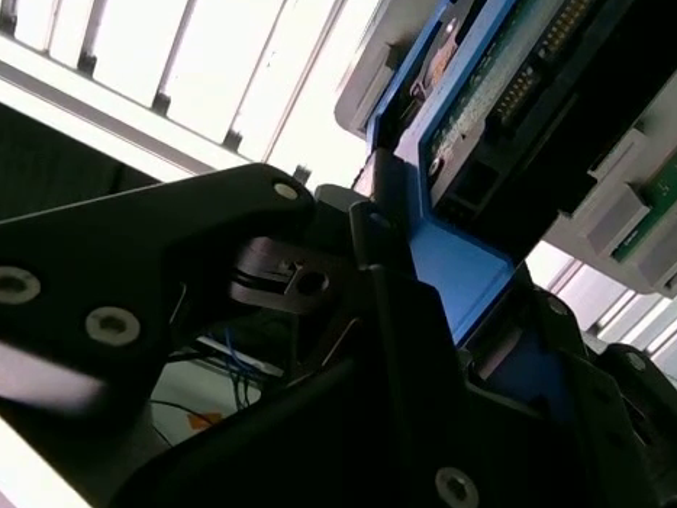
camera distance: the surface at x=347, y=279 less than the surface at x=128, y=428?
nope
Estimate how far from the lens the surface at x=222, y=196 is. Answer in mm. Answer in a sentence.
The surface at x=222, y=196 has a depth from the camera of 101 mm.
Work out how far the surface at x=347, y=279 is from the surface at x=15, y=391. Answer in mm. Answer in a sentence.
The segment joining the surface at x=347, y=279 and the surface at x=15, y=391 has a length of 57 mm.
